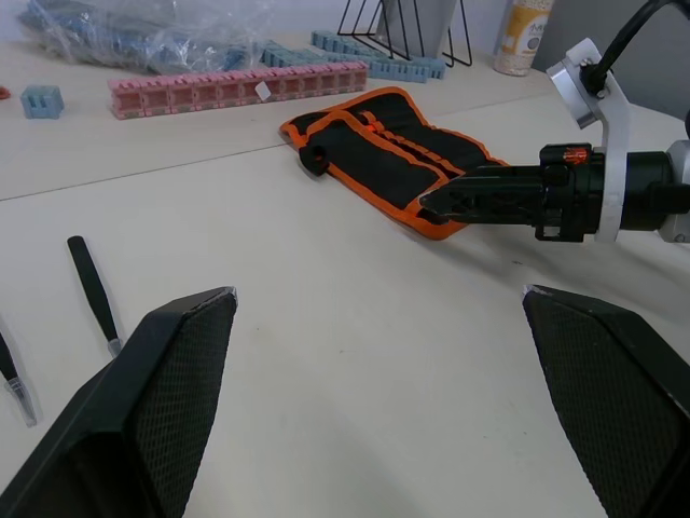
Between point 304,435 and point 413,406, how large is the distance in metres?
0.05

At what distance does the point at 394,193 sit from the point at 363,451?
20.5cm

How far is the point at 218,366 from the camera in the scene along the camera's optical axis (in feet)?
0.30

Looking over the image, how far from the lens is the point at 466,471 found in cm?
16.4

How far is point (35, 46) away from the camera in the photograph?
526 millimetres

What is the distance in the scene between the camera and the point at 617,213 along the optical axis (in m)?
0.24

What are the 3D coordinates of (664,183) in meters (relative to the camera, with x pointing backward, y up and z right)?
(-0.235, 0.042, 0.180)

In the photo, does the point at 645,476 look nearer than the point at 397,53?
Yes

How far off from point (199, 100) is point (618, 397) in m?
0.42

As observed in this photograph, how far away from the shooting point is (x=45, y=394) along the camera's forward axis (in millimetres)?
173

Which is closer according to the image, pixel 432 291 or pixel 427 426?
pixel 427 426

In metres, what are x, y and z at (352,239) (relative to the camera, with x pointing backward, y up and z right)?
(-0.277, 0.012, 0.005)

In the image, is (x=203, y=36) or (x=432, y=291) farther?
(x=203, y=36)

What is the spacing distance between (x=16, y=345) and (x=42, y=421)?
0.152ft

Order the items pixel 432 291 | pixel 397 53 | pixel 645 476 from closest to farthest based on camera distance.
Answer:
pixel 645 476
pixel 432 291
pixel 397 53

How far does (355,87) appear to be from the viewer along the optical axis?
50.5cm

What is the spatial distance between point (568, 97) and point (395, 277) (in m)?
0.15

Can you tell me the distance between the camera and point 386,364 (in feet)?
0.66

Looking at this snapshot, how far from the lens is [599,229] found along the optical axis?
0.25 m

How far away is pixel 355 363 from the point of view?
0.20 metres

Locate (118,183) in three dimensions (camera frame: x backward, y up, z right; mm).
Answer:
(-301, 53, -161)

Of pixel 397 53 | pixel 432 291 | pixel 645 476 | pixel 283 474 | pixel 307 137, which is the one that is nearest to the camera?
pixel 645 476

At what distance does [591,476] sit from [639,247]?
0.29 meters
